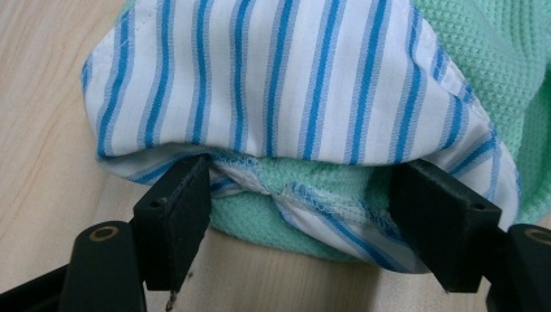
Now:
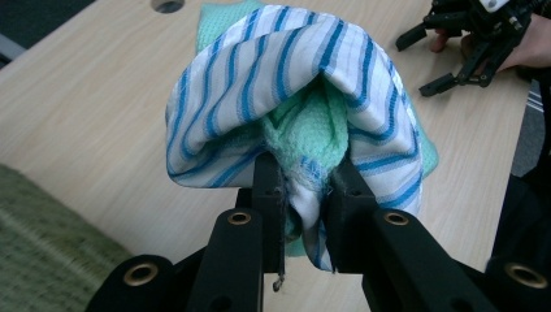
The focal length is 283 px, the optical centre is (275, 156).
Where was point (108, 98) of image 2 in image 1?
out of view
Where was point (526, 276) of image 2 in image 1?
on the gripper
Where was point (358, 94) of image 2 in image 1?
moved
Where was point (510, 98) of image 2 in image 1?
out of view
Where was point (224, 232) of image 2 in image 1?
on the gripper
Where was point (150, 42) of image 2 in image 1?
out of view
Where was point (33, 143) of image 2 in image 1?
out of view
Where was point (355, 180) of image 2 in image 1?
on the gripper
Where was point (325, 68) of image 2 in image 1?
moved
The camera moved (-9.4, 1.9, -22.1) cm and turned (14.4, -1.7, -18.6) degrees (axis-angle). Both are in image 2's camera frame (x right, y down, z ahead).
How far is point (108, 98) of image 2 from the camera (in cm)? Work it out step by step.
Match in image 1: out of view, so can't triangulate
Depth by eye: about 34.3 cm
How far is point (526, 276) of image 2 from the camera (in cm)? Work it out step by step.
Match in image 1: it moves with the camera, so can't triangulate
Depth by eye: about 5.7 cm
